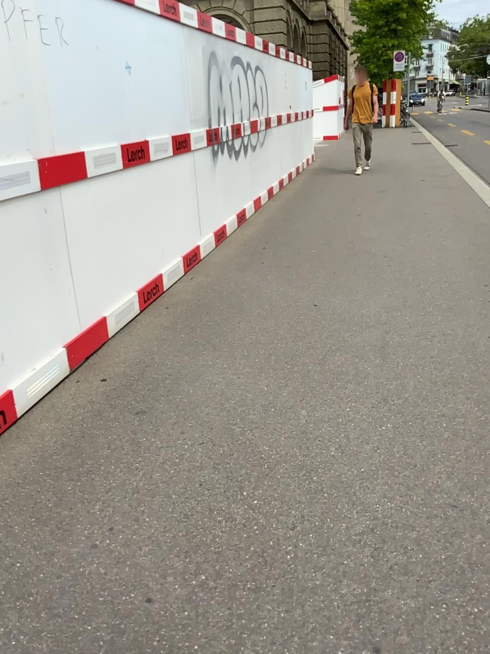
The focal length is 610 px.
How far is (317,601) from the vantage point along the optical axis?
1767 millimetres

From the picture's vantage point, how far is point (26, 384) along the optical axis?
2.89 metres

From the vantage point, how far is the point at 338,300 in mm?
4297

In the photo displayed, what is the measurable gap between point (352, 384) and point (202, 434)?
33.7 inches

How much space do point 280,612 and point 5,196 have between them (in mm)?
2045

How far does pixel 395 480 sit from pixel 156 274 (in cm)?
271

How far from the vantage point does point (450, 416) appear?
276 cm

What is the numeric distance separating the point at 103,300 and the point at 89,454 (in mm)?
1379

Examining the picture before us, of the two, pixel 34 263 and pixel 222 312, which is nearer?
pixel 34 263

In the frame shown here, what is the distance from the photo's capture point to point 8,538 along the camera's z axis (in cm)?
206

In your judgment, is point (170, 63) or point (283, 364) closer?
point (283, 364)

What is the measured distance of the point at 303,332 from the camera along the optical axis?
3.76m

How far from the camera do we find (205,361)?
340cm

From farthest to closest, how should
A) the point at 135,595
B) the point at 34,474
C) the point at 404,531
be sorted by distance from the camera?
the point at 34,474 > the point at 404,531 > the point at 135,595

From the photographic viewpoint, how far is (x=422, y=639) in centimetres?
164

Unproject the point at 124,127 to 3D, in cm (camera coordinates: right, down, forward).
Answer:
(-78, -129, 393)

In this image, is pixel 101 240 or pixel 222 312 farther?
pixel 222 312

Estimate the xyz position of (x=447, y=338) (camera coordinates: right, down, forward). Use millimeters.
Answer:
(1192, 66, 3627)

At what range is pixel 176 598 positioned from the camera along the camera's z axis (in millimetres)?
1788

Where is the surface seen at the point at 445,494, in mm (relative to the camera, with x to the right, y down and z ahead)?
(717, 600, 2227)

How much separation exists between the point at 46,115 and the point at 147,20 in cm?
169

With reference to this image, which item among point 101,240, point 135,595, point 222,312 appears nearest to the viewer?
point 135,595

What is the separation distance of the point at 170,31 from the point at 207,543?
13.1 feet
